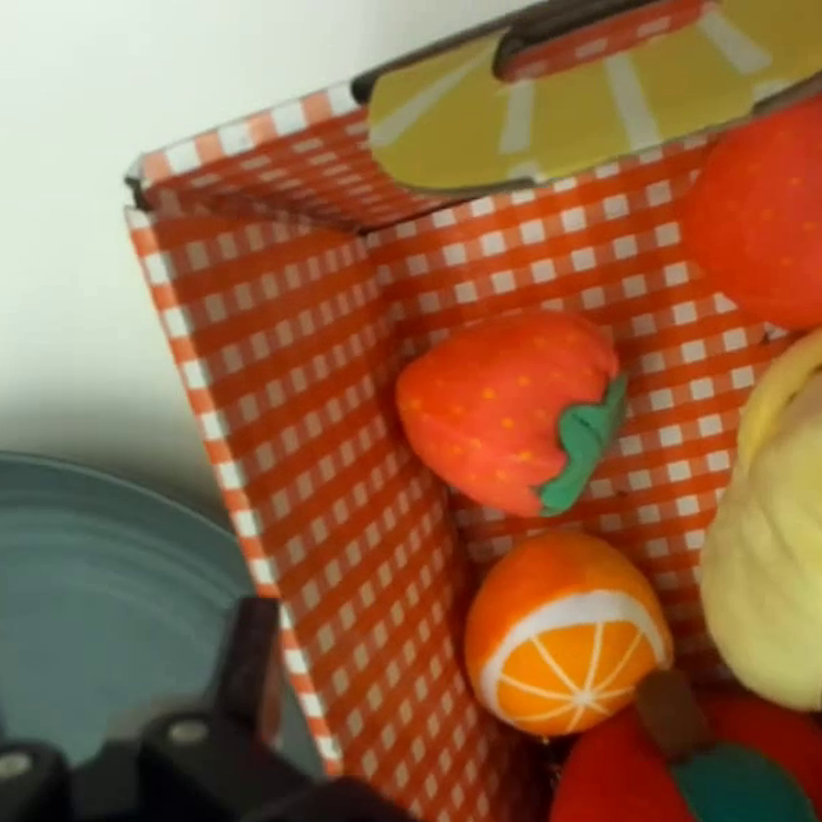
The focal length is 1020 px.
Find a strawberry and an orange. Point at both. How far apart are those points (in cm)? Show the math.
Strawberry: at (512, 396), depth ≈ 23.3 cm
Orange: at (568, 634), depth ≈ 25.1 cm
Difference across the image ≈ 5.9 cm
Depth difference = 25.1 - 23.3 = 1.8 cm
Straight-line distance = √(difference across the image² + depth difference²) = √(5.9² + 1.8²) = 6.2 cm
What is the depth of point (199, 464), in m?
0.317
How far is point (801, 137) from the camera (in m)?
0.208
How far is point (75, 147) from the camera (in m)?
0.291
